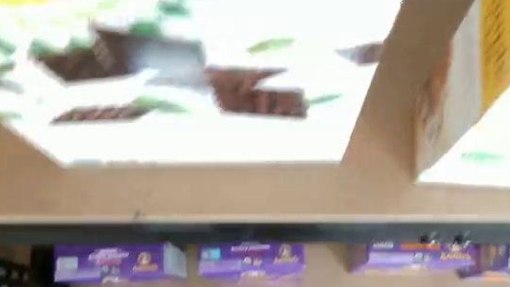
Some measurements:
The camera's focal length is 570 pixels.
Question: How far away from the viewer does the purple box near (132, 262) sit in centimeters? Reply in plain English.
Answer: In camera coordinates, the purple box near (132, 262) has a depth of 73.7 centimetres.

